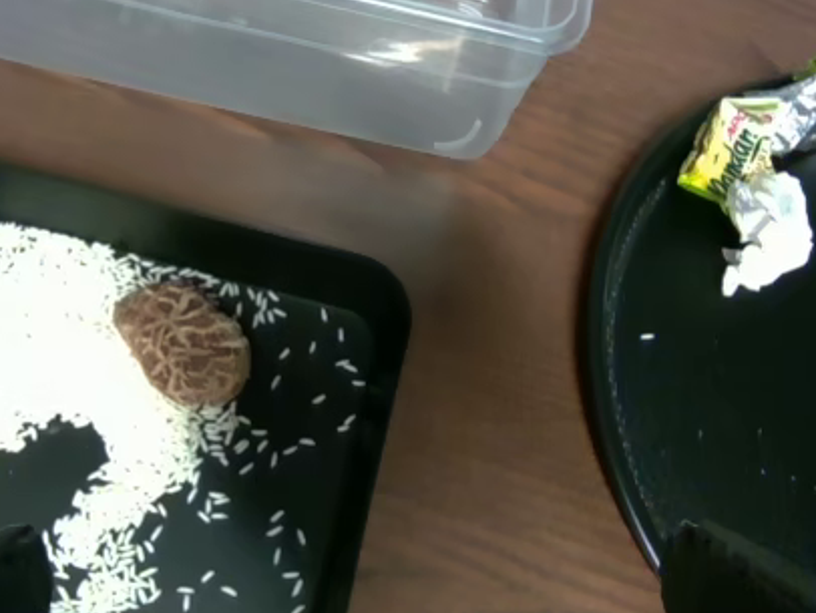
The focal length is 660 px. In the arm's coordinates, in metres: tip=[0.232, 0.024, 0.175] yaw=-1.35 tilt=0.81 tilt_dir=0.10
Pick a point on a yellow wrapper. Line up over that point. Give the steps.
Yellow wrapper: pixel (724, 149)
Where the gripper would land: (296, 561)
Gap right in the picture ~ 0.203 m
Gap up in the picture ~ 0.196 m
Picture right, in the arm's axes = (cos(yaw), sin(yaw)) = (cos(-1.35), sin(-1.35)) = (0.219, -0.976)
Picture up, in the arm's axes = (-sin(yaw), cos(yaw)) = (0.976, 0.219)
Move = gap right * picture right + gap up * picture up = 0.203 * (0.219, -0.976) + 0.196 * (0.976, 0.219) = (0.236, -0.155) m
Target = tip + move = (0.232, 0.024) + (0.236, -0.155) = (0.468, -0.131) m
Distance to move = sqrt(0.236**2 + (-0.155)**2) = 0.282 m
Lined up before the move (within 0.02 m)? 0.282 >= 0.02, so no
